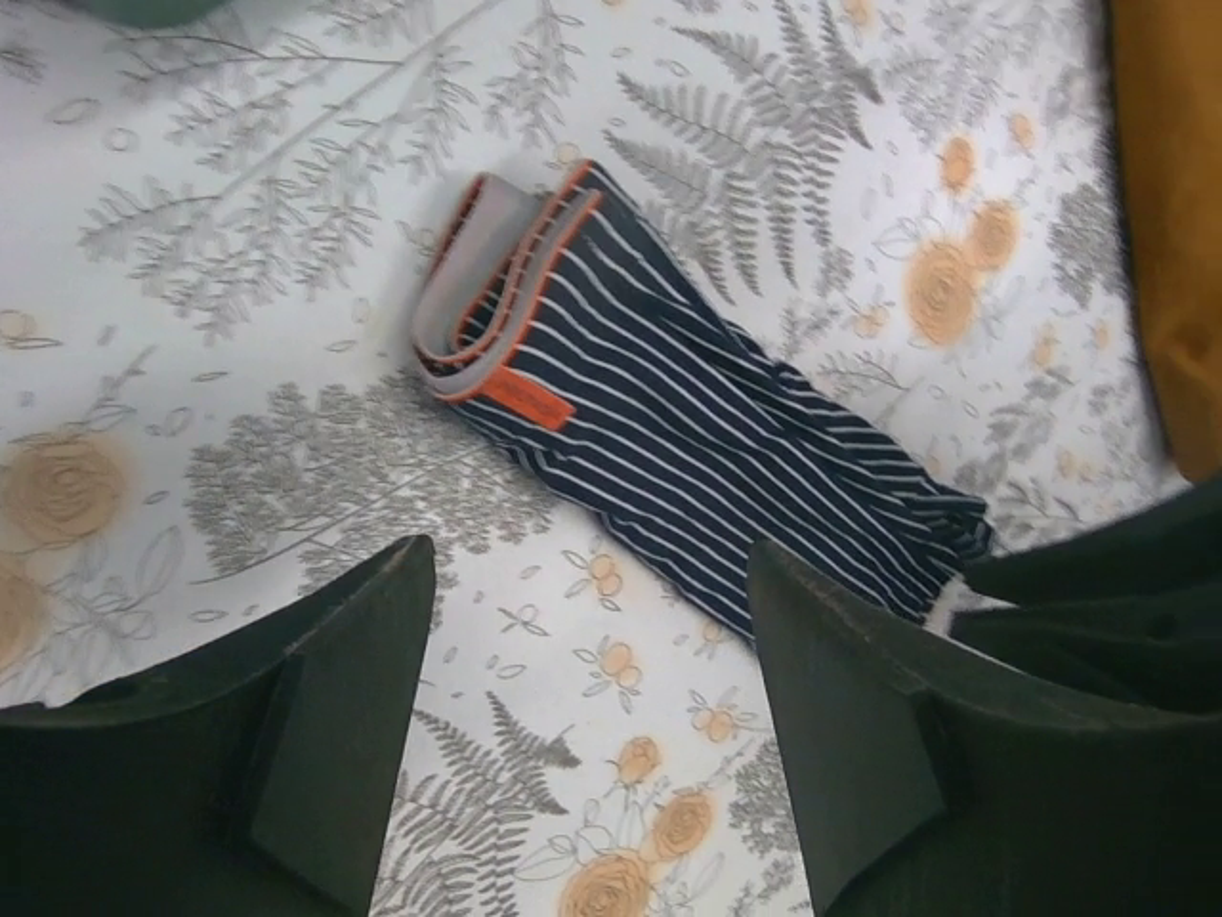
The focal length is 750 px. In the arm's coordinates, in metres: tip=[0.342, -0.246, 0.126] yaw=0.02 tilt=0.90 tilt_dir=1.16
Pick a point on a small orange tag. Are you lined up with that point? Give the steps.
Small orange tag: at (506, 386)
Spot straight below the gripper: (442, 494)
Gap right in the picture: about 0.009 m
Gap up in the picture: about 0.034 m
Picture right, in the arm's axes = (cos(yaw), sin(yaw)) = (cos(0.02), sin(0.02)) = (1.000, 0.020)
Picture up, in the arm's axes = (-sin(yaw), cos(yaw)) = (-0.020, 1.000)
Move = gap right * picture right + gap up * picture up = 0.009 * (1.000, 0.020) + 0.034 * (-0.020, 1.000) = (0.008, 0.034) m
Target = tip + move = (0.342, -0.246) + (0.008, 0.034) = (0.350, -0.212) m
Distance to move = sqrt(0.008^2 + 0.034^2) = 0.035 m
Lined up (within 0.02 m)? 0.035 >= 0.02, so no
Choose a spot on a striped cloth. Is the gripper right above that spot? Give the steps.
Striped cloth: at (562, 329)
Spot straight below the gripper: (442, 494)
Gap right in the picture: about 0.025 m
Gap up in the picture: about 0.051 m
Picture right, in the arm's axes = (cos(yaw), sin(yaw)) = (cos(0.02), sin(0.02)) = (1.000, 0.020)
Picture up, in the arm's axes = (-sin(yaw), cos(yaw)) = (-0.020, 1.000)
Move = gap right * picture right + gap up * picture up = 0.025 * (1.000, 0.020) + 0.051 * (-0.020, 1.000) = (0.024, 0.051) m
Target = tip + move = (0.342, -0.246) + (0.024, 0.051) = (0.366, -0.195) m
Distance to move = sqrt(0.024^2 + 0.051^2) = 0.056 m
Lined up (within 0.02 m)? 0.056 >= 0.02, so no
